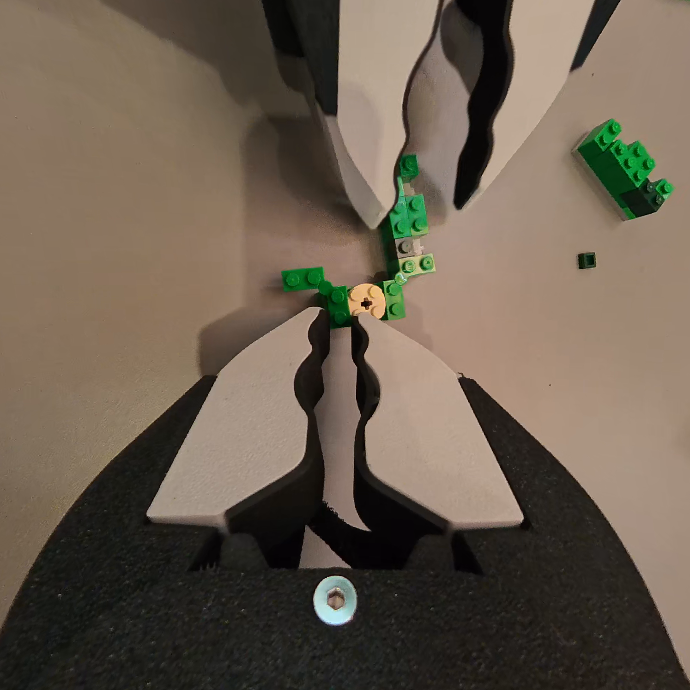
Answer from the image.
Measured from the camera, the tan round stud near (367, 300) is 0.149 meters away.
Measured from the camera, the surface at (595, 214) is 0.195 meters away.
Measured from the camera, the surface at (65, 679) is 0.042 meters away.
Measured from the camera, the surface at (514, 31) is 0.104 meters away.
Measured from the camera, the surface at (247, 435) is 0.078 meters away.
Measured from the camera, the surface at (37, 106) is 0.130 meters away.
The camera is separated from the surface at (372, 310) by 0.148 meters.
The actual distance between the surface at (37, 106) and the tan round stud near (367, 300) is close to 0.137 meters.
